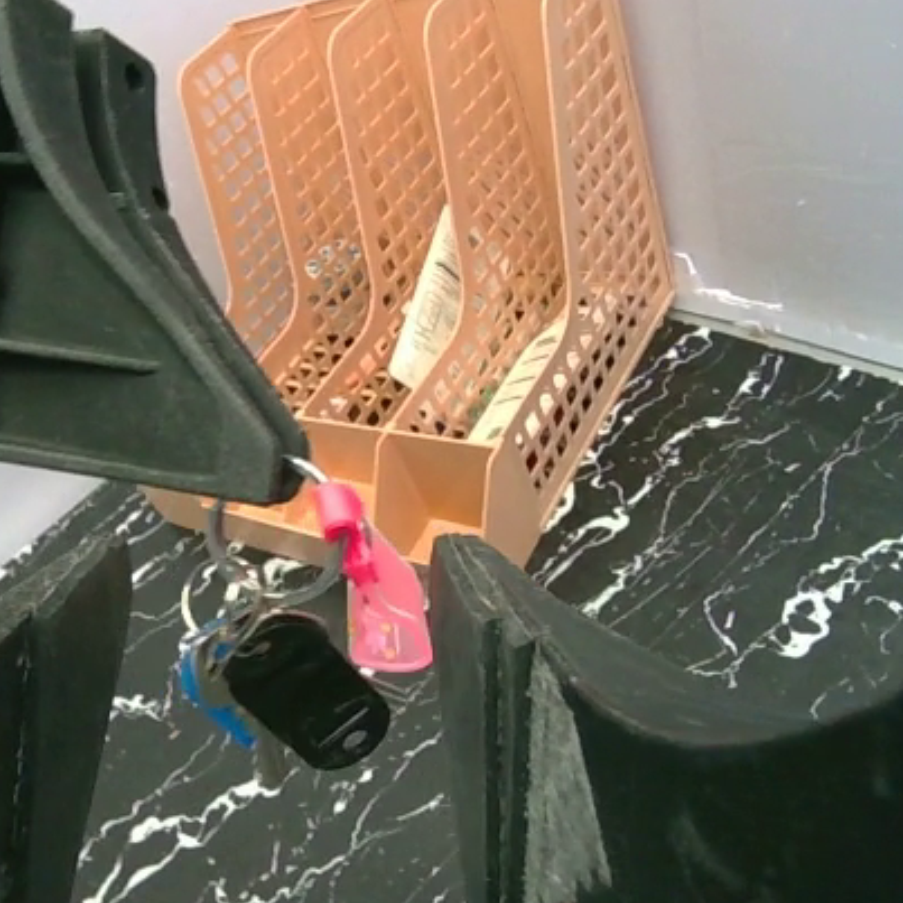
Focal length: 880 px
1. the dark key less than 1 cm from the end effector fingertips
No
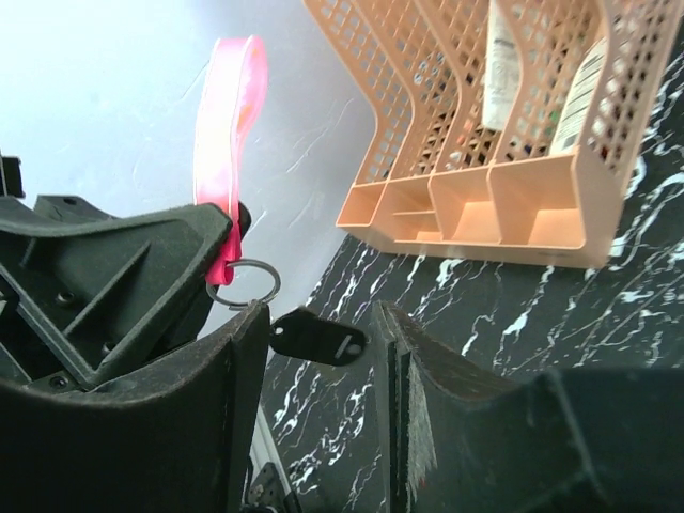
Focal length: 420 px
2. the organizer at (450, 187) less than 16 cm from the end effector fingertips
No
